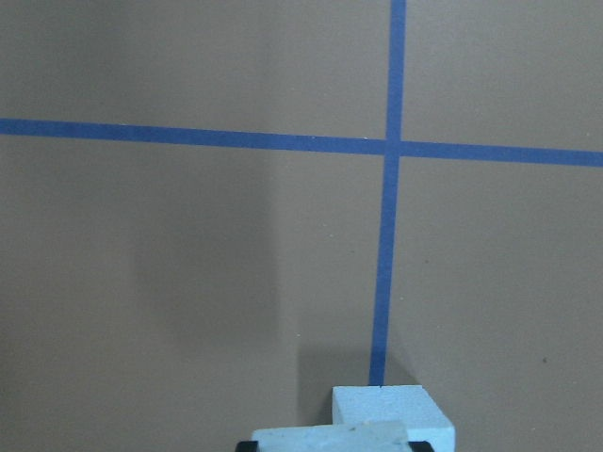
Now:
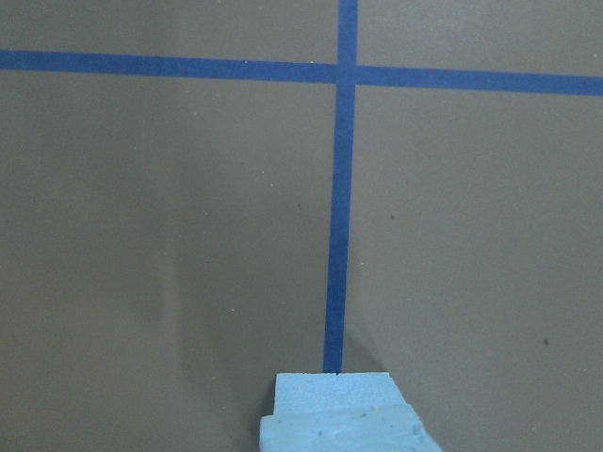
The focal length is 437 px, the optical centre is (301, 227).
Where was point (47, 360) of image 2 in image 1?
[87, 369]
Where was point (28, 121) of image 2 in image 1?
[74, 162]
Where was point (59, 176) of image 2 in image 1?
[100, 211]
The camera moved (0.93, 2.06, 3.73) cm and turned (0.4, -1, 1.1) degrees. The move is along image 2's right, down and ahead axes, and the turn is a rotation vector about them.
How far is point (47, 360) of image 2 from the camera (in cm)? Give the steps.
Match in image 1: (87, 369)
Lens distortion: small
Corrected for the turn = (87, 369) rotated by (-0.4, 1, -1.1) degrees = (99, 375)
Shift in x = 99 - 47 = 52 px
Pixels from centre = 99 - 301 = -202 px
Depth = (focal length * move right - pixels from centre * move ahead) / shift = (437 * 0.93 - (-202) * 3.73) / 52 = (406.41 - (-753.46)) / 52 = 1159.87 / 52 = 22.3 cm
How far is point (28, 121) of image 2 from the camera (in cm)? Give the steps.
Match in image 1: (74, 162)
Lens distortion: small
Corrected for the turn = (74, 162) rotated by (-0.4, 1, -1.1) degrees = (83, 170)
Shift in x = 83 - 28 = 55 px
Pixels from centre = 83 - 301 = -218 px
Depth = (focal length * move right - pixels from centre * move ahead) / shift = (437 * 0.93 - (-218) * 3.73) / 55 = (406.41 - (-813.14)) / 55 = 1219.55 / 55 = 22.2 cm
